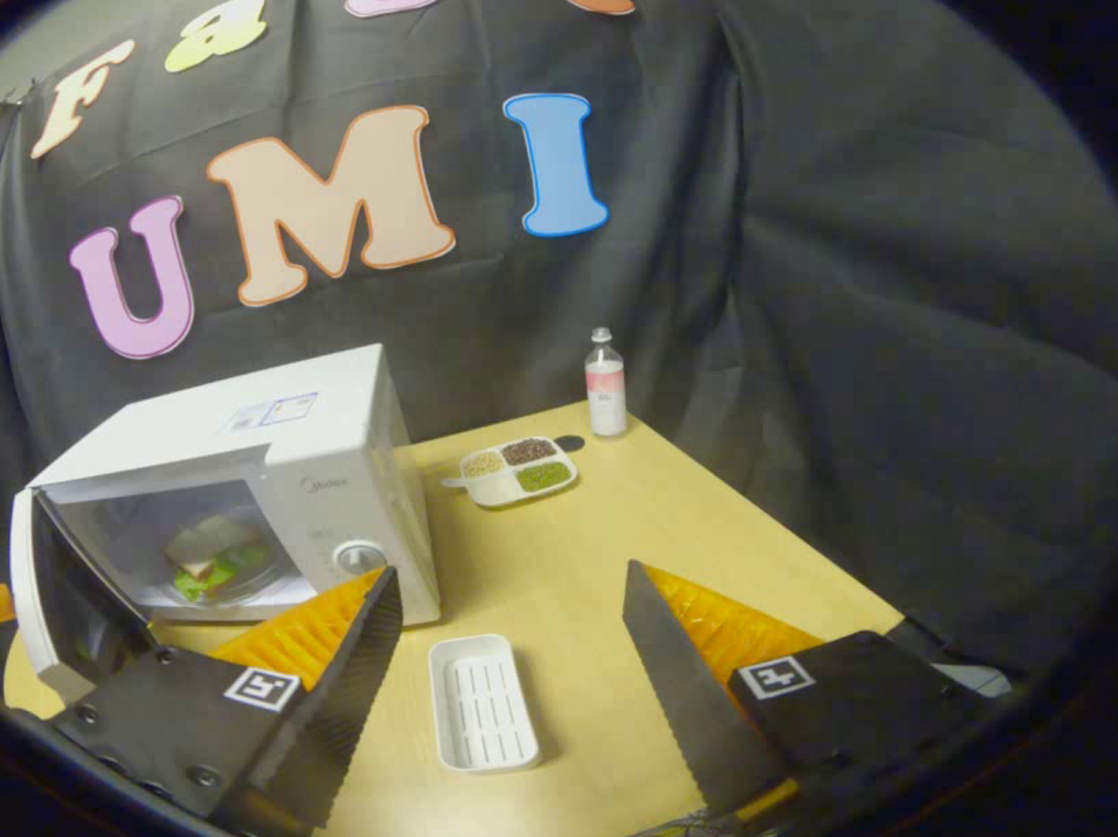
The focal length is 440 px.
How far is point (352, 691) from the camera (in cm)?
7.7
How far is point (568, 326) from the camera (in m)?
0.759
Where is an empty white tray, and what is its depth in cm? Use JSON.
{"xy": [485, 700], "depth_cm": 28.2}
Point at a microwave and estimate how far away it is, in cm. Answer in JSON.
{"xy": [244, 477], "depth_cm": 30.4}
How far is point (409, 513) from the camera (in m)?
0.381
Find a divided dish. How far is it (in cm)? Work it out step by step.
Pixel: (516, 469)
Edges: (461, 487), (569, 457)
Apparent span = √((569 - 461)² + (487 - 457)²) = 112 px
Real span ≈ 16.4 cm
Depth = focal length × real span / apparent span = 440 × 16.4 / 112 = 64.4 cm
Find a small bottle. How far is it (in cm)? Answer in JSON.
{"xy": [604, 386], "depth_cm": 65.0}
